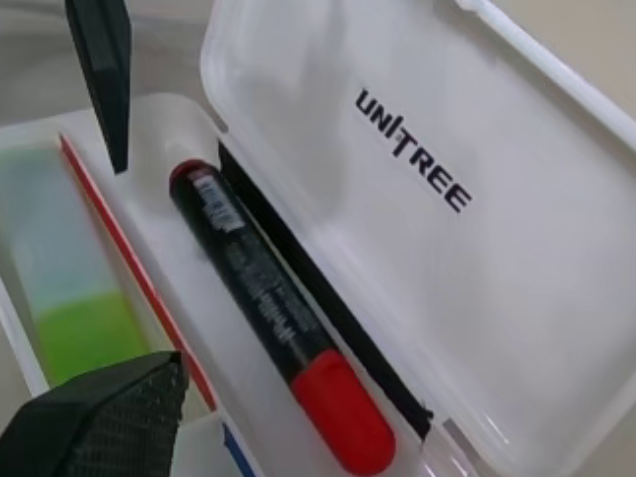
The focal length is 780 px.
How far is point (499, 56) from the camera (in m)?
0.169
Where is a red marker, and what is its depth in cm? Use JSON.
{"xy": [337, 405], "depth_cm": 20.3}
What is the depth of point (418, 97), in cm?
19.2
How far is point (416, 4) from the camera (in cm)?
18.5
